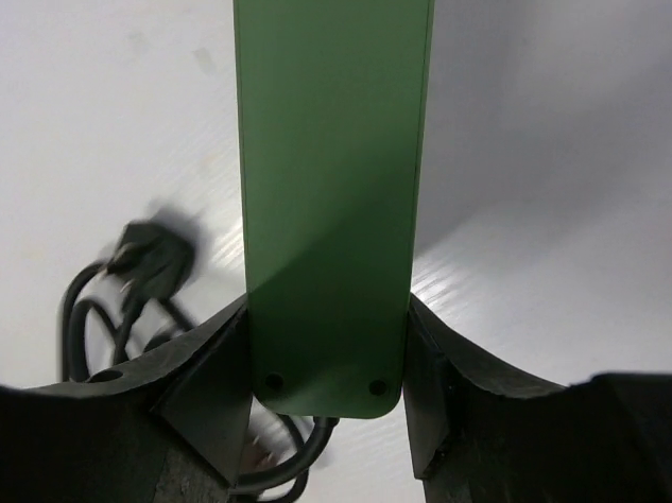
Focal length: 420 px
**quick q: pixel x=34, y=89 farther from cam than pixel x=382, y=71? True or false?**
True

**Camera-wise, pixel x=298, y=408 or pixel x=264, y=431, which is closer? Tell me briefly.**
Of pixel x=298, y=408 and pixel x=264, y=431, the camera is closer to pixel x=298, y=408.

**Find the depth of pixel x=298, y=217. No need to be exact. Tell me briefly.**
Along the camera's viewing axis, pixel x=298, y=217 is 11cm out.

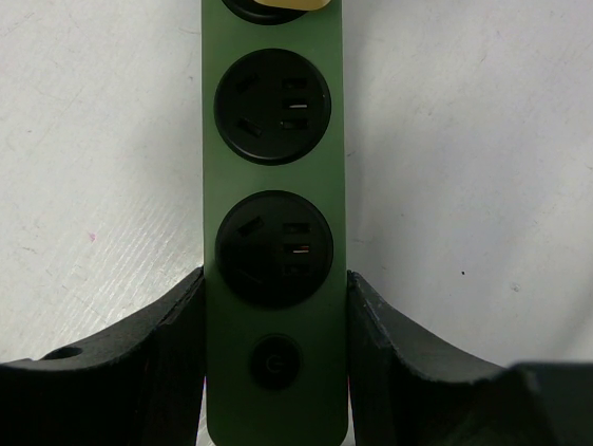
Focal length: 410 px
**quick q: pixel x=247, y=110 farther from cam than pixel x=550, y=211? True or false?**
False

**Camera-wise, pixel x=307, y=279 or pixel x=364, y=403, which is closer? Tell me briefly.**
Of pixel x=307, y=279 and pixel x=364, y=403, the camera is closer to pixel x=364, y=403.

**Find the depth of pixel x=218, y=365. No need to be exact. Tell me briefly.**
Along the camera's viewing axis, pixel x=218, y=365 is 13cm out.

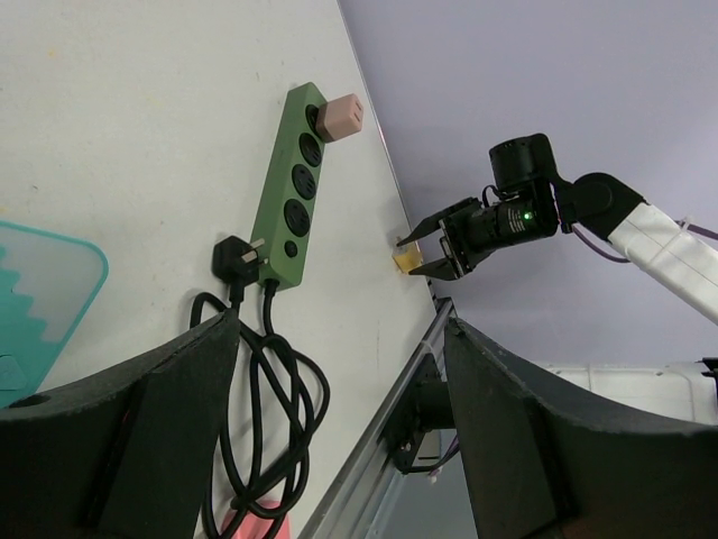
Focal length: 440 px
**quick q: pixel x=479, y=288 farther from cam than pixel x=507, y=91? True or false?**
True

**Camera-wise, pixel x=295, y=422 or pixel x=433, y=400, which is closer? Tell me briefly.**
Of pixel x=295, y=422 and pixel x=433, y=400, the camera is closer to pixel x=295, y=422.

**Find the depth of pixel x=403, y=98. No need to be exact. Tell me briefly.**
Along the camera's viewing axis, pixel x=403, y=98 is 76cm out.

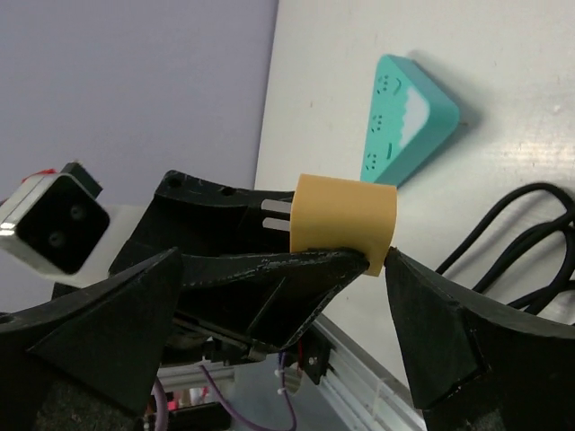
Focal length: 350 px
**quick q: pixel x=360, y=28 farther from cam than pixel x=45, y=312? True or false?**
True

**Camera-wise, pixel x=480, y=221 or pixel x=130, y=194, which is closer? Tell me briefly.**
Of pixel x=480, y=221 and pixel x=130, y=194, the camera is closer to pixel x=480, y=221.

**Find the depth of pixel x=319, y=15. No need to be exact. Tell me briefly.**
Along the camera's viewing axis, pixel x=319, y=15 is 59cm out.

